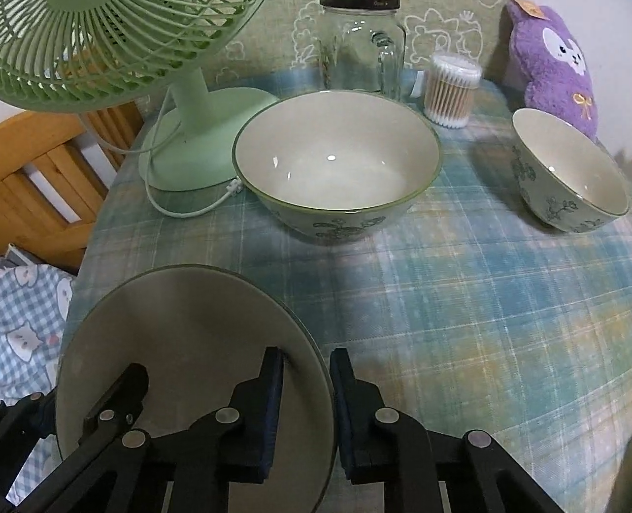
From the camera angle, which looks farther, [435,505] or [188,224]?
[188,224]

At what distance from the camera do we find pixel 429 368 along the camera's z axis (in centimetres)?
16.5

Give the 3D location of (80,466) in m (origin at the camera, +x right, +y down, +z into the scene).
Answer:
(-0.075, 0.065, 0.056)

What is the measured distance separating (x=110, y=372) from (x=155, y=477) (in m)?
0.085

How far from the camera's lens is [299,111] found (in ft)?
0.678

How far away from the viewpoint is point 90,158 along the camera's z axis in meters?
0.403

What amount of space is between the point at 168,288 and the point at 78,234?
619 mm

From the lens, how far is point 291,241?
220 millimetres

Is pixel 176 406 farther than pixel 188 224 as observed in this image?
No

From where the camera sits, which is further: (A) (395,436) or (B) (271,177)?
(B) (271,177)

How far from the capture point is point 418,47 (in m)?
0.332

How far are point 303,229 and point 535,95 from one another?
0.356 meters

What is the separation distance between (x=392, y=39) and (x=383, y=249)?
0.189 metres

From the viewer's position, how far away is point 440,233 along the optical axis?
21.8cm

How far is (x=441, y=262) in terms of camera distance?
0.671 ft

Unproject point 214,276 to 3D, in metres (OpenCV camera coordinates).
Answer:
(-0.042, 0.008, 0.121)

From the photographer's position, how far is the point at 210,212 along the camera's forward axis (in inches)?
9.48

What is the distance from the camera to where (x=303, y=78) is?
14.02 inches

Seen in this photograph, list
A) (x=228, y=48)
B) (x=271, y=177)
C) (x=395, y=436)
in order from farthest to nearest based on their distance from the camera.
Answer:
(x=228, y=48) > (x=271, y=177) > (x=395, y=436)

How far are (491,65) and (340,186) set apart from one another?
372 millimetres

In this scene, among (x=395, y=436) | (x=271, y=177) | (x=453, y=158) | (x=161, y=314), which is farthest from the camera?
(x=453, y=158)

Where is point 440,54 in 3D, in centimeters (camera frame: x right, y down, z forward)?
(13.3, -21.8, 25.2)

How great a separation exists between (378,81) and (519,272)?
0.206 meters
